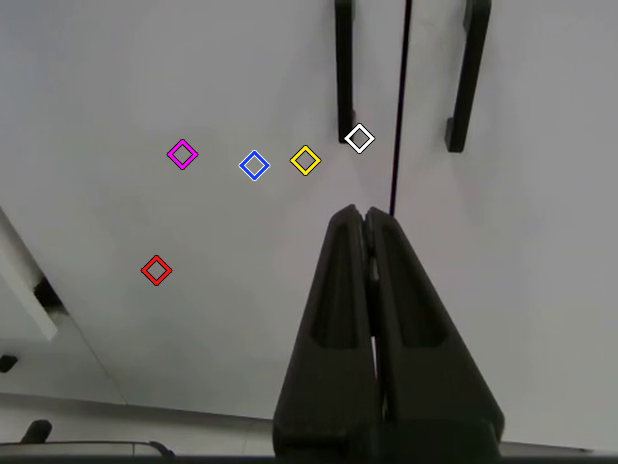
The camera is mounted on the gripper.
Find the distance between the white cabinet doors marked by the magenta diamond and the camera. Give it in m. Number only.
0.35

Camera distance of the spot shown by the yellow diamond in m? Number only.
0.34

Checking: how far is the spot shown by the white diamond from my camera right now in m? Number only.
0.32

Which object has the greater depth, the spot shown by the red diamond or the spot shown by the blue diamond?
spot shown by the red diamond

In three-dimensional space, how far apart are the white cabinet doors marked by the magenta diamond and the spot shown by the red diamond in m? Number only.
0.16

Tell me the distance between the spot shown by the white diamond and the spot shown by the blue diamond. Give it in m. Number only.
0.09

